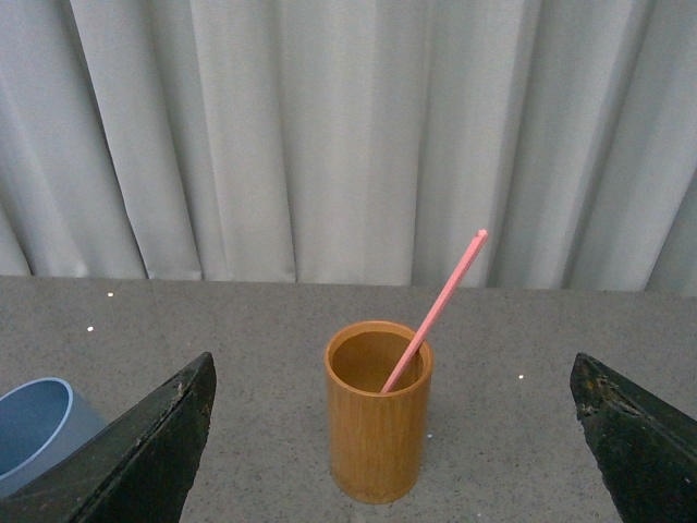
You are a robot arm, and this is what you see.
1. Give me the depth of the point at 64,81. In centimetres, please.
around 50.1 centimetres
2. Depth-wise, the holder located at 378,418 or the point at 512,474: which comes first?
the holder located at 378,418
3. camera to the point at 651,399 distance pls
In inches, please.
around 3.2 inches
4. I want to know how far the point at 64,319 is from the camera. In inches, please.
around 22.3 inches
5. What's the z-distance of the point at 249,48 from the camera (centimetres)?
around 47.4 centimetres
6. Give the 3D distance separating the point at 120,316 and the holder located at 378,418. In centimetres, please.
around 42.4 centimetres
